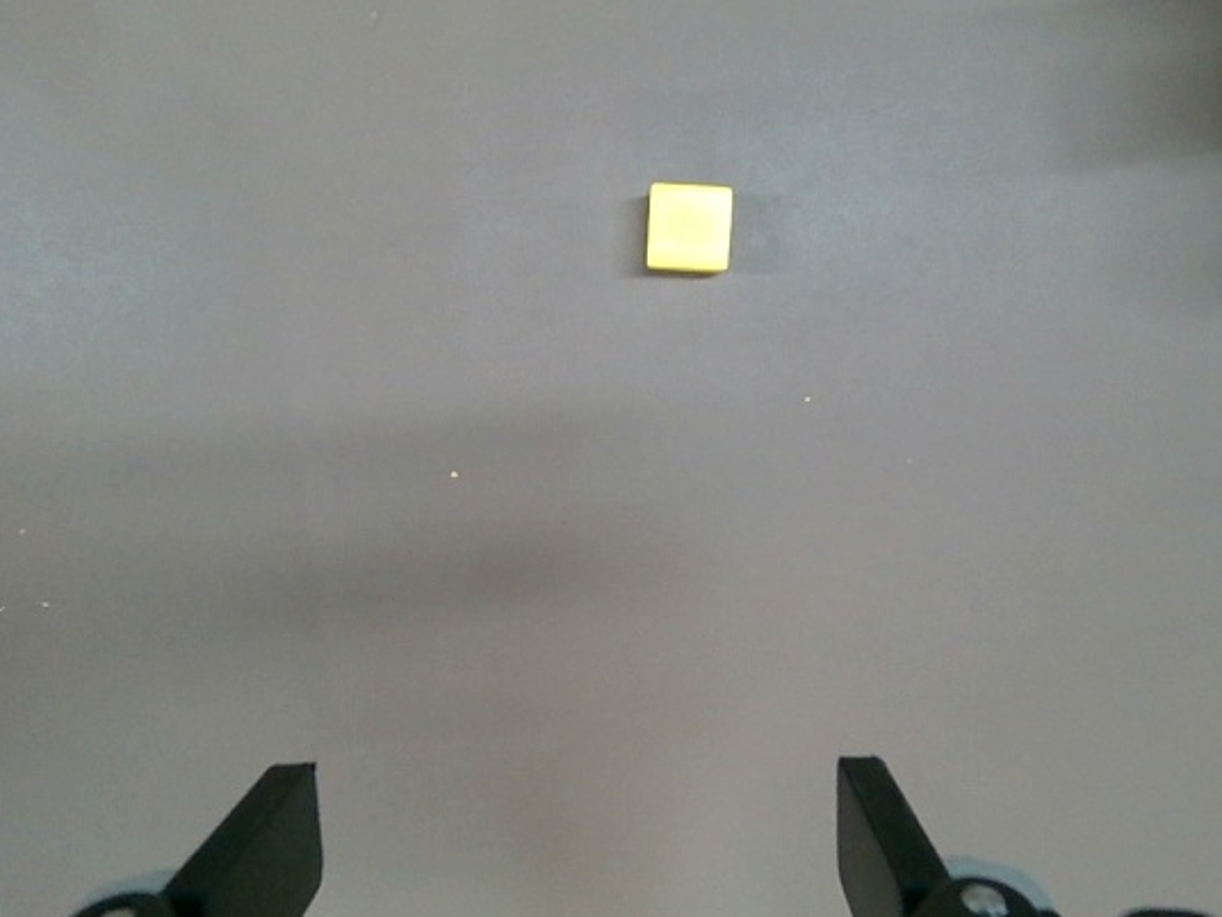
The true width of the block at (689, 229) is 6 cm.
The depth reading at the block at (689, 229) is 54 cm.
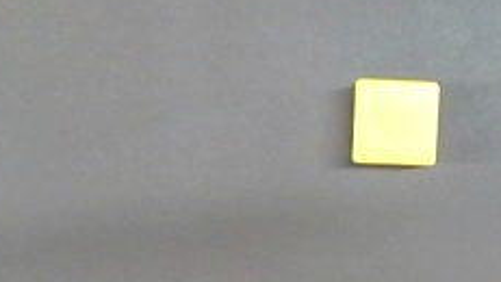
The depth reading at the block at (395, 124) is 50 cm.
